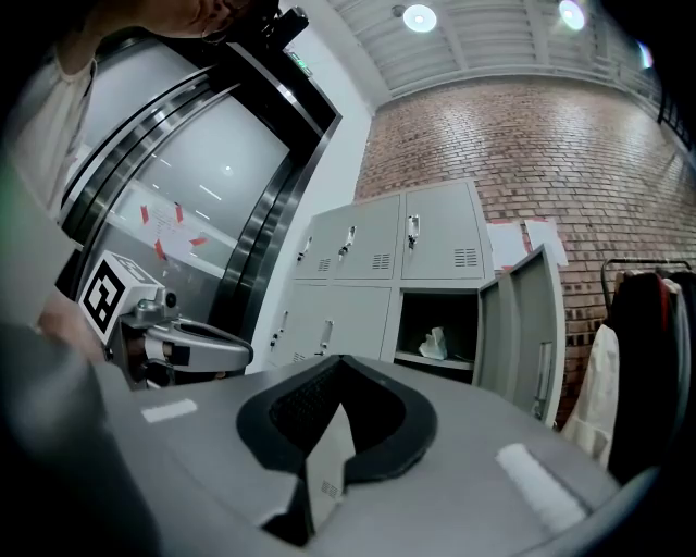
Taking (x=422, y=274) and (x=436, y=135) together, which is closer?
(x=422, y=274)

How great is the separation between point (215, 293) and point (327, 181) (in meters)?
1.119

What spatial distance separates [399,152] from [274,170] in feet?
4.166

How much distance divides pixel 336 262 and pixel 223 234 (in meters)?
0.675

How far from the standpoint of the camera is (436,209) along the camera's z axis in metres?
0.567

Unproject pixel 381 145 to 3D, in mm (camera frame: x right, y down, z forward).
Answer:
(408, -1603, 1684)

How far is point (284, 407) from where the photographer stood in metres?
0.053

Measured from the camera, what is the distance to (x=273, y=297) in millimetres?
818

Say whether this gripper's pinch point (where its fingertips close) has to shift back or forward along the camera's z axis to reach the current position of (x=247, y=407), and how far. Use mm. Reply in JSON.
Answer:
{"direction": "back", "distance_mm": 64}

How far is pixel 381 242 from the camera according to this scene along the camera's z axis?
2.135 feet

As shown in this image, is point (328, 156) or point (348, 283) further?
point (328, 156)

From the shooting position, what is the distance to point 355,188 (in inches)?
60.95

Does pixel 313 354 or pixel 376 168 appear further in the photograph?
pixel 376 168

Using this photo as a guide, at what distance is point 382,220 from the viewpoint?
27.18 inches

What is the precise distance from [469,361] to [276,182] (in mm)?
1433

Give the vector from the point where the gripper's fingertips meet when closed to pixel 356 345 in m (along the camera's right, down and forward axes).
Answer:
(0.035, 0.185, 0.430)

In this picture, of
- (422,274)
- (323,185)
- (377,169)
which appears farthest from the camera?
(377,169)

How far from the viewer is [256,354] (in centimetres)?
70.9

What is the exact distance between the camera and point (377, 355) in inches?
19.13

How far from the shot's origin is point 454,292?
0.449 m

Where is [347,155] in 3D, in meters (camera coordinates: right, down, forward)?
(-0.005, -1.254, 1.480)

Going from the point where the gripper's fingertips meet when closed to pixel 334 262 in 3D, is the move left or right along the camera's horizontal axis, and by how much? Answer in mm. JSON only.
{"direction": "left", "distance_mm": 55}

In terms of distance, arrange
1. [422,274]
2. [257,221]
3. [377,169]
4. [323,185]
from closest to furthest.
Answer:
[422,274]
[257,221]
[323,185]
[377,169]

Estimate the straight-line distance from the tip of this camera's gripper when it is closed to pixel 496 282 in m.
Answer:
0.425

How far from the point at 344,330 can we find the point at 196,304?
768 mm

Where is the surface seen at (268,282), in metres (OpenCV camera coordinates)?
(-0.408, 0.033, 0.791)

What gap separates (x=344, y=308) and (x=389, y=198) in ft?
1.778
